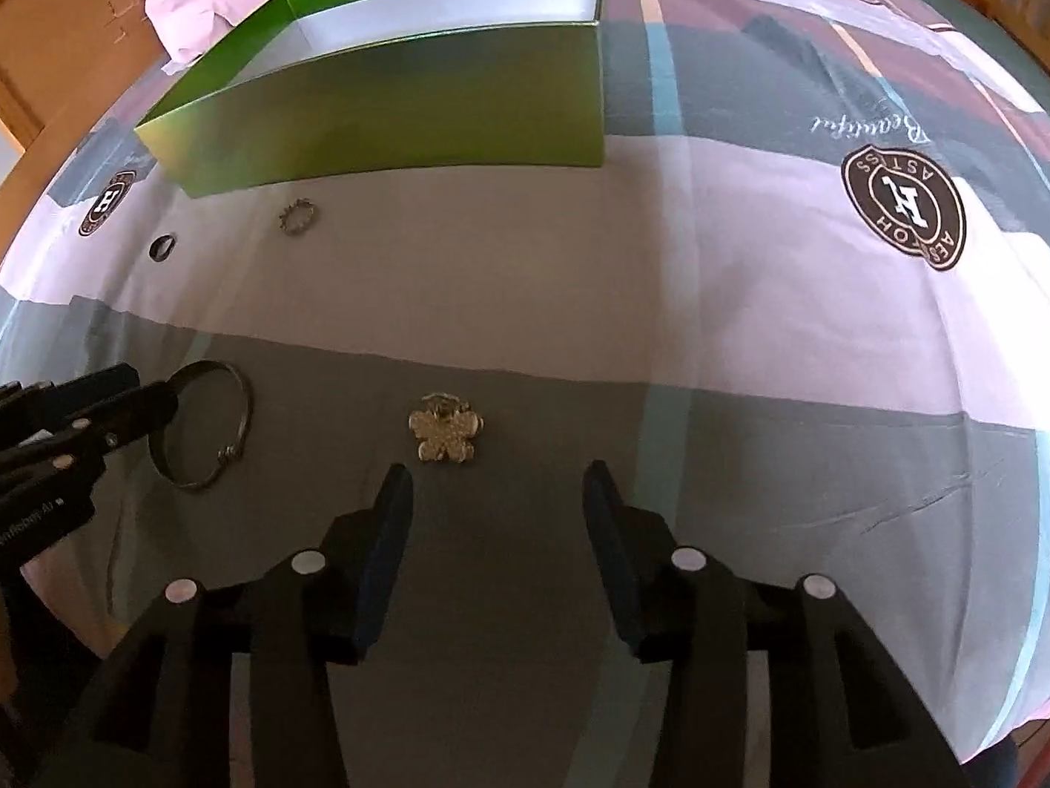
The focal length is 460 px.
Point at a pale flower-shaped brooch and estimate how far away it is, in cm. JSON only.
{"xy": [446, 437], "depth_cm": 14.2}
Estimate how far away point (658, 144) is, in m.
0.192
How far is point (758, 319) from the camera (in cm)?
14.6
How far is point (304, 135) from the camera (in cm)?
19.4
